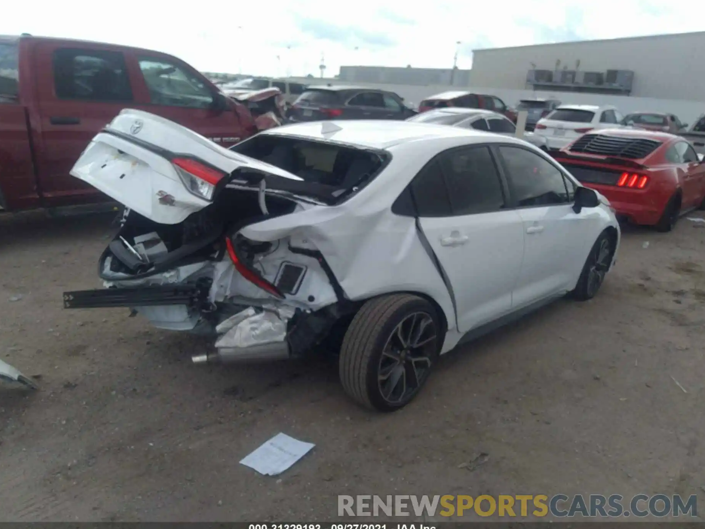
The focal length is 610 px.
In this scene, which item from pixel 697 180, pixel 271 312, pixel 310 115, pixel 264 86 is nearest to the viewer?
pixel 271 312

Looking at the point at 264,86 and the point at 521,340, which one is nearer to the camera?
the point at 521,340

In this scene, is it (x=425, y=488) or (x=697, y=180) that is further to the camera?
(x=697, y=180)

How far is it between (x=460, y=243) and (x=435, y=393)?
98cm

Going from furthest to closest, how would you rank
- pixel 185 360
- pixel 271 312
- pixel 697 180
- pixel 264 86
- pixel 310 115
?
pixel 264 86 > pixel 310 115 > pixel 697 180 > pixel 185 360 > pixel 271 312

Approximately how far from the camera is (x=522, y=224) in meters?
4.27

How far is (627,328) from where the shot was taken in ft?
16.7

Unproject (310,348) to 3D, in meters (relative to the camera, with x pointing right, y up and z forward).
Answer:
(-0.23, -0.46, 3.37)

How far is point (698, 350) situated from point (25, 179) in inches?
245

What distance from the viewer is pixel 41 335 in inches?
172

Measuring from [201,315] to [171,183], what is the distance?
0.81 m

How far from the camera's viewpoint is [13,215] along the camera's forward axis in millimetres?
7588

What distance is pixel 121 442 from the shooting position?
10.5 feet

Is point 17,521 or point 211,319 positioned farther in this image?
point 211,319

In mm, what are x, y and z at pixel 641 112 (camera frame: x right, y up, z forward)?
(8686, 4581, 18339)

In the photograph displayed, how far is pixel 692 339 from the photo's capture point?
4952 millimetres

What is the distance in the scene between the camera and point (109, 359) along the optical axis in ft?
13.4

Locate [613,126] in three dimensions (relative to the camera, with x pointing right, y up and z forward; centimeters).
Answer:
(652, 344, 1520)

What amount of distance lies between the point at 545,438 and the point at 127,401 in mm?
2440

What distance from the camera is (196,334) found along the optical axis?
13.0 feet

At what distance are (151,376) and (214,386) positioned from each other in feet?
1.42

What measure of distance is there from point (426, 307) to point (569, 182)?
2160 mm

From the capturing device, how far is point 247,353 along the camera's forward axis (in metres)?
3.30
